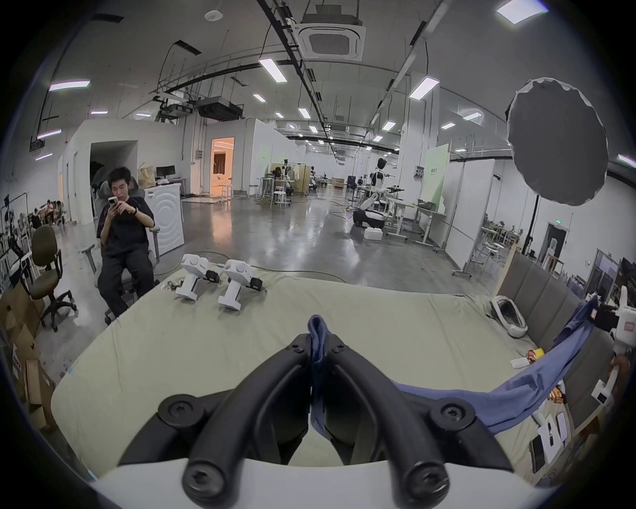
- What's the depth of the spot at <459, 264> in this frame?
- 2.44 m
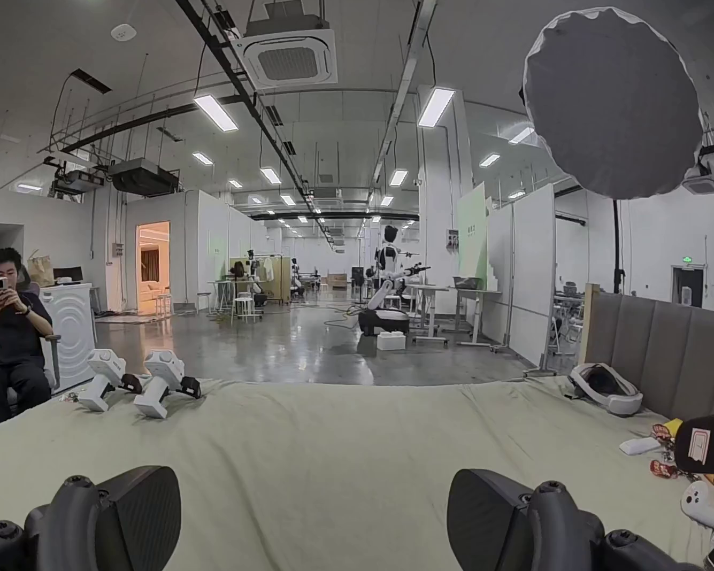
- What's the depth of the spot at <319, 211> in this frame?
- 7.46 m
